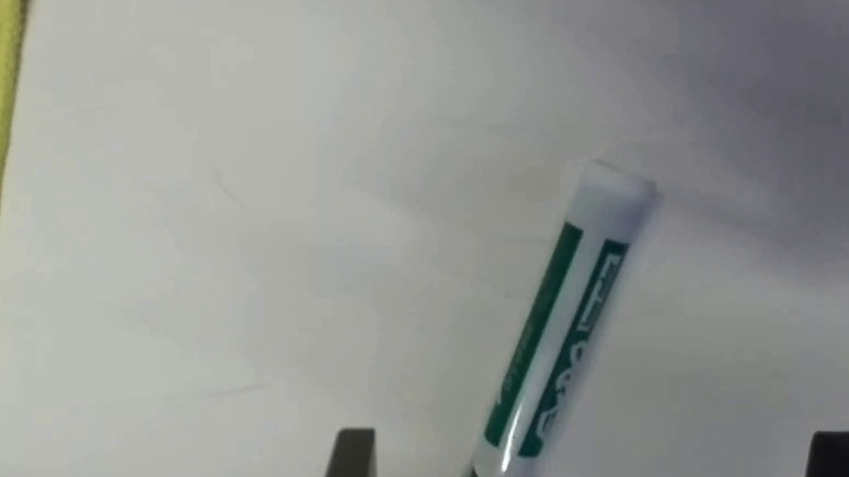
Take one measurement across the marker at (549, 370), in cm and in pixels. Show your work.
Real size ≈ 1.8 cm
Edge pixels: (513, 354), (574, 381)
Size in the image = √((574 − 513)² + (381 − 354)²) = 67 px
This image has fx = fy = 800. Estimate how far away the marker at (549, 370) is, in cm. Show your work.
Distance from the camera = focal length × real size ÷ size in the image = 800 × 1.8 ÷ 67 = 21.5 cm
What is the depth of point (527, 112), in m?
0.213
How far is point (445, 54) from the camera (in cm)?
20.8
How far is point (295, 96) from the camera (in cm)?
21.2
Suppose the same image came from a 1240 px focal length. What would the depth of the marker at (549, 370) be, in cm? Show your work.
Distance from the camera = focal length × real size ÷ size in the image = 1240 × 1.8 ÷ 67 = 33.3 cm
